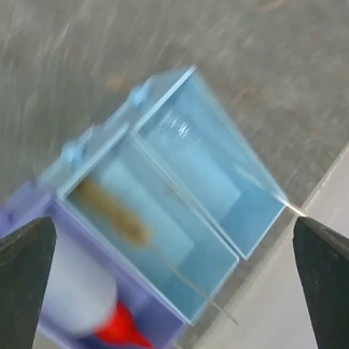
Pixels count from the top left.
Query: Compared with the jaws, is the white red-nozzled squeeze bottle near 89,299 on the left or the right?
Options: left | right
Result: left
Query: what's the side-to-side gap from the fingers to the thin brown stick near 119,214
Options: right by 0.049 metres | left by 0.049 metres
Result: left by 0.049 metres
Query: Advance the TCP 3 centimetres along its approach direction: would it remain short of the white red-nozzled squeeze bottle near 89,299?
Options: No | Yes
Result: Yes
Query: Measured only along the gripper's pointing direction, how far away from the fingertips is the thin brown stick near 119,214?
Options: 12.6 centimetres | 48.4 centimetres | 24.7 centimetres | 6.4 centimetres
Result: 12.6 centimetres
